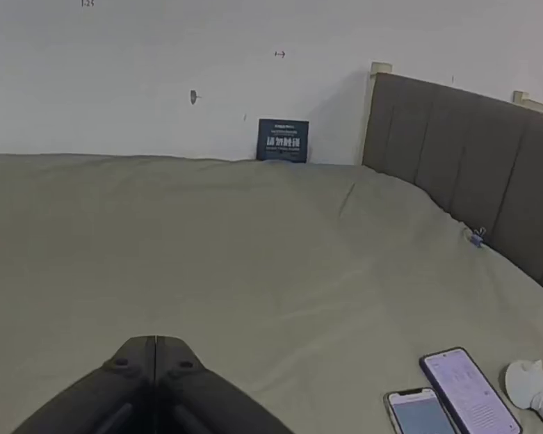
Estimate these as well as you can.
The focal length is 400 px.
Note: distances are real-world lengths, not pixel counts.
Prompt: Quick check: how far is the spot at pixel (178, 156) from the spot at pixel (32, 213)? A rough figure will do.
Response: approx. 62 cm

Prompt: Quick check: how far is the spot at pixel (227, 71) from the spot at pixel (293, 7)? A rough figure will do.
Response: approx. 30 cm

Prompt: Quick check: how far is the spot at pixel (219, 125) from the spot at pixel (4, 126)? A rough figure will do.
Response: approx. 70 cm

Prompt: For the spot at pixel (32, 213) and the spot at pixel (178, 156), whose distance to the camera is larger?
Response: the spot at pixel (178, 156)

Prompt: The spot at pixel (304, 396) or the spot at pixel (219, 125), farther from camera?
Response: the spot at pixel (219, 125)

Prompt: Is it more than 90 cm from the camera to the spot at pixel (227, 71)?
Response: yes

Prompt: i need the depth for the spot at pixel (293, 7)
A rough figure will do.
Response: approx. 115 cm

